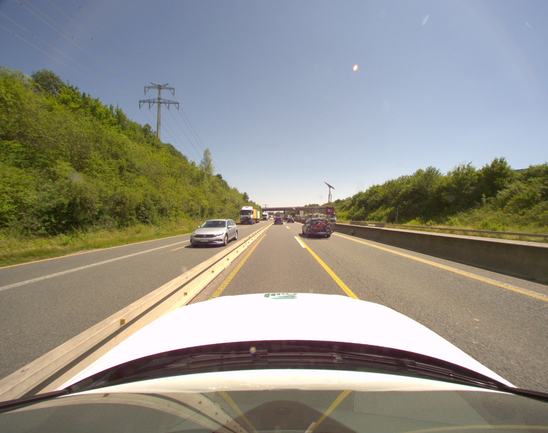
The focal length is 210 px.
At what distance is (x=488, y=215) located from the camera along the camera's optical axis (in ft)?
98.2

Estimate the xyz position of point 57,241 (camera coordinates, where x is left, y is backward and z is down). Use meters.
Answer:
(10.84, -10.10, 1.29)

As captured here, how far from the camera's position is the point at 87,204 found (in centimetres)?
1264

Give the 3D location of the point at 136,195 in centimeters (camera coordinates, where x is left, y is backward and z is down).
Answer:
(1147, -1667, -159)

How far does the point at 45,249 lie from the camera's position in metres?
8.49

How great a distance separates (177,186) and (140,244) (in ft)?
66.6

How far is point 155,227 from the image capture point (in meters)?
19.6

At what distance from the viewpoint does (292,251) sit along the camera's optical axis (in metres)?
8.87

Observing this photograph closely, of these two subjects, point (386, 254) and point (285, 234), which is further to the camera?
point (285, 234)

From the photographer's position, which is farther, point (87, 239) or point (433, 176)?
point (433, 176)

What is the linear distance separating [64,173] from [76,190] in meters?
2.74

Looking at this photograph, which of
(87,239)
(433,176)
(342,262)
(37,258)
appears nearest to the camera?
(342,262)

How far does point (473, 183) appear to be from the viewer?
117 ft

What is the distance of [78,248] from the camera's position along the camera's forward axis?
10088mm

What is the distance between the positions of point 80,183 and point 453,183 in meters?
50.3

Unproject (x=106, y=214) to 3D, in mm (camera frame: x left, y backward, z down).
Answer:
(12583, -15097, -52)

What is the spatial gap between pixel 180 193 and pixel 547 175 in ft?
164

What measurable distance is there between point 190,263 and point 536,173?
1791 inches

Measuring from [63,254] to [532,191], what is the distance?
150 feet

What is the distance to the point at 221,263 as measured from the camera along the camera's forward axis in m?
5.93

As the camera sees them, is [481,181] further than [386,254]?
Yes

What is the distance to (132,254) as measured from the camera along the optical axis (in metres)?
8.69

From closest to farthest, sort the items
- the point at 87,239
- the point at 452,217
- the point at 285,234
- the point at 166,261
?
the point at 166,261
the point at 87,239
the point at 285,234
the point at 452,217
